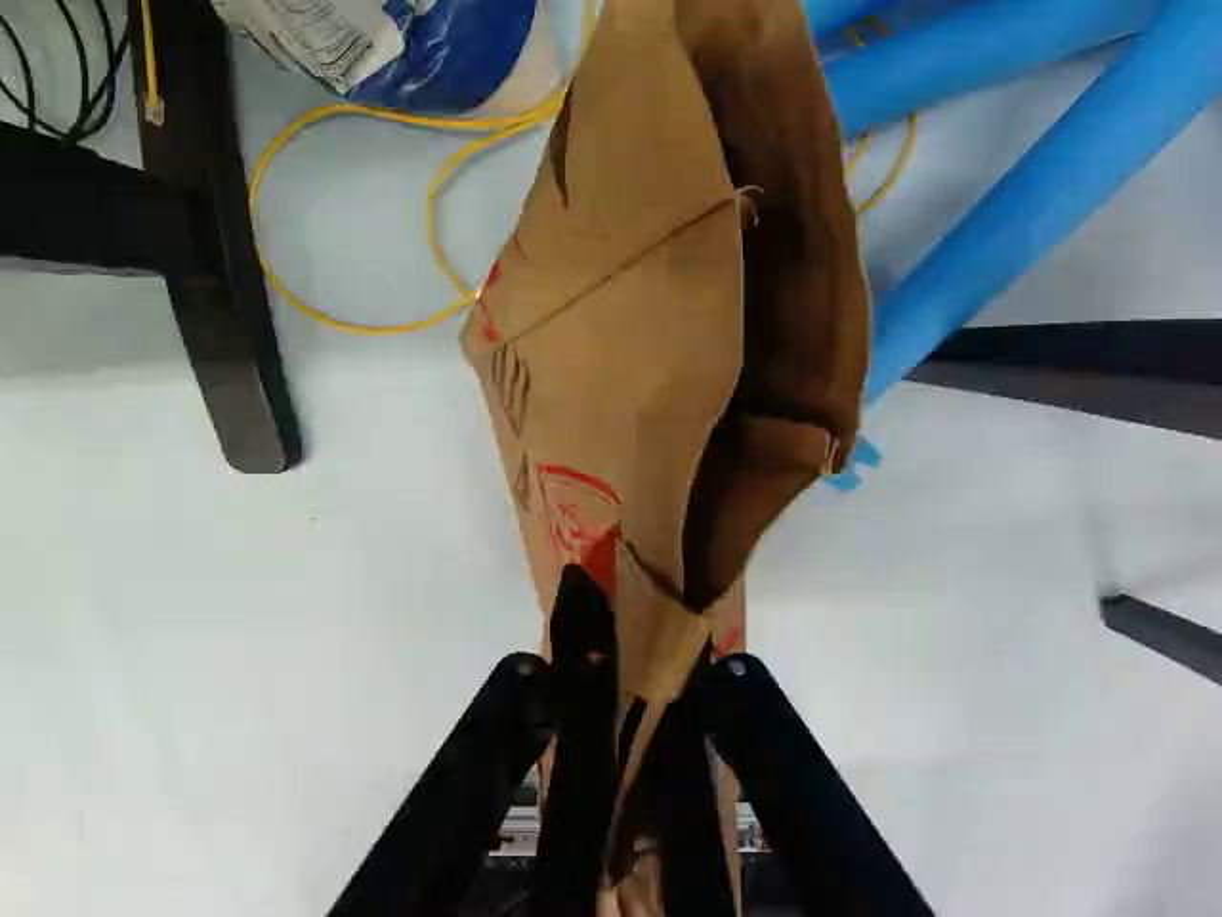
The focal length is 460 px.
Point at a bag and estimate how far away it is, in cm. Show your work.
Pixel: (409, 56)
Edge pixels: (272, 56), (556, 56)
Apparent size = 556 - 272 = 284 px
True size: about 21.5 cm
Distance = focal length * true size / apparent size = 460 * 21.5 / 284 = 34.8 cm
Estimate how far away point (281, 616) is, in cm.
55.3
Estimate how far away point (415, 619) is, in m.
0.55
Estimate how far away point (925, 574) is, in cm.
53.3
